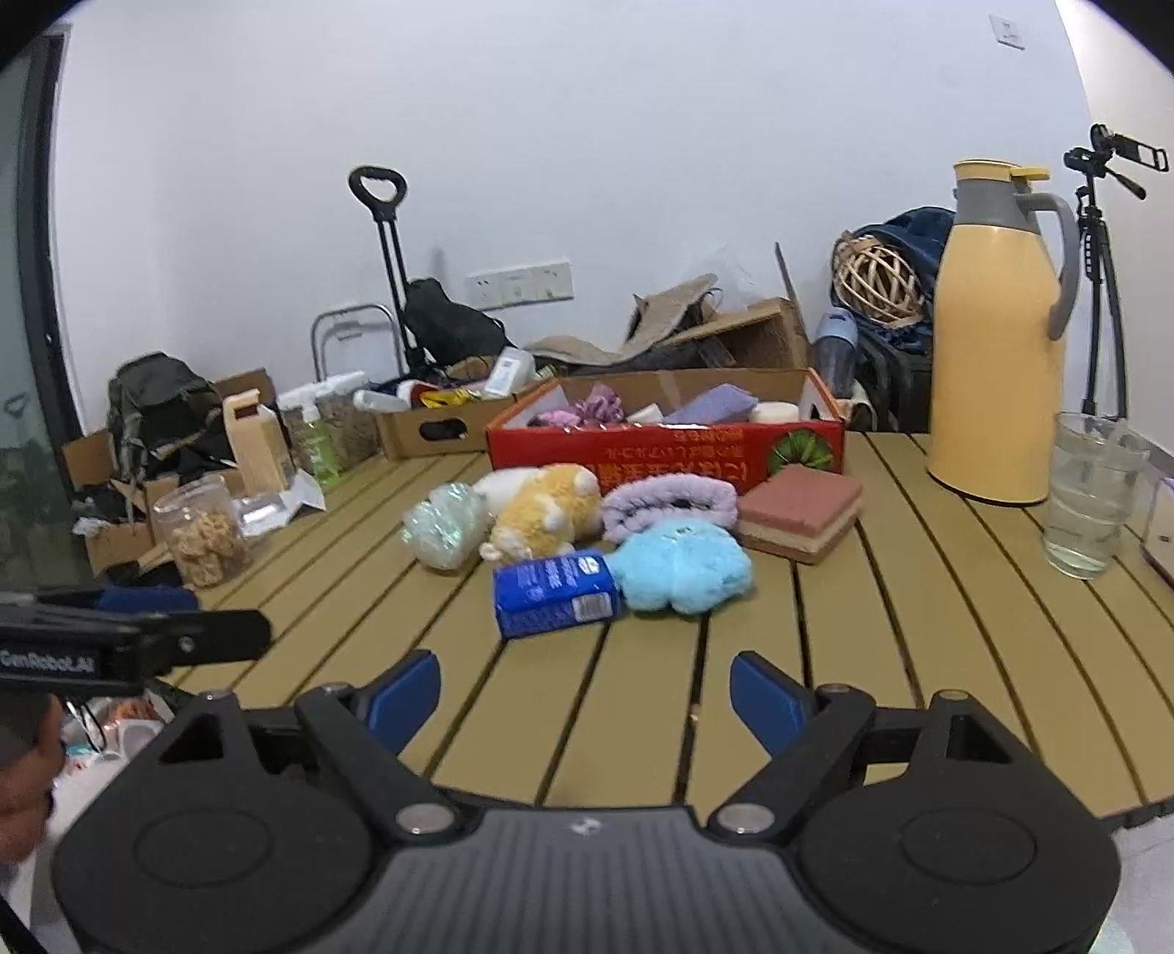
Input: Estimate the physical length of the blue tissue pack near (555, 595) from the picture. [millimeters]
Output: about 72 mm
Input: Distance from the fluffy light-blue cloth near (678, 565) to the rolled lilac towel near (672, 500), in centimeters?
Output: about 7.3 cm
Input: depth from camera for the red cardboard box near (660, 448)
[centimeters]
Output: about 46.3 cm
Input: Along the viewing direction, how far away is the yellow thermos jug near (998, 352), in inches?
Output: about 13.5 in
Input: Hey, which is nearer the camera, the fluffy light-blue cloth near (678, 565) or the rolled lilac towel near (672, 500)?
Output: the fluffy light-blue cloth
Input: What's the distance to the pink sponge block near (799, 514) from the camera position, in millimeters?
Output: about 358 mm
